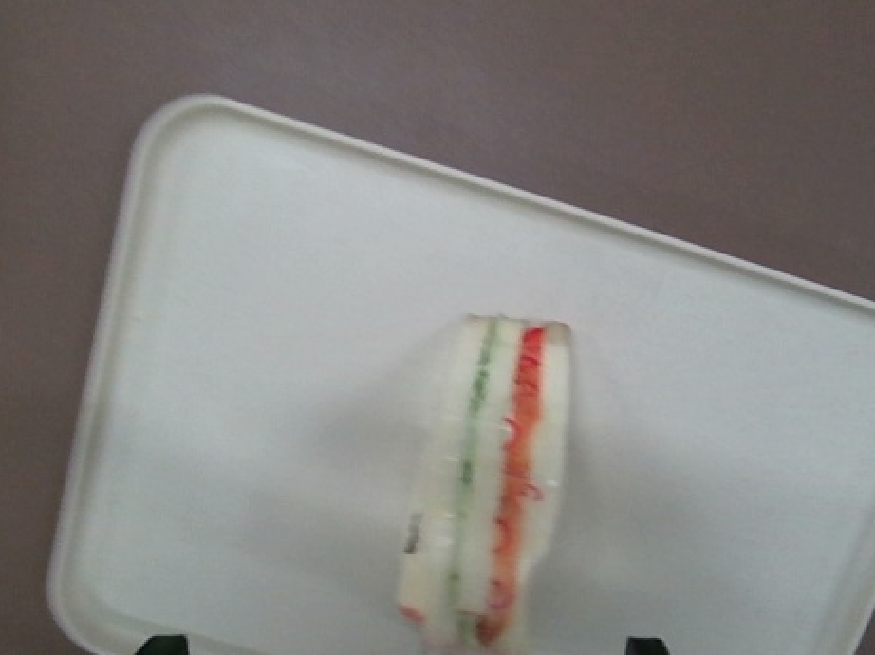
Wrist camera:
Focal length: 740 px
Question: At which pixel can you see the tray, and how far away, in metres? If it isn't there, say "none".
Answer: (236, 289), 0.329 m

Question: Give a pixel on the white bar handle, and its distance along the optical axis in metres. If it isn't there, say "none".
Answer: none

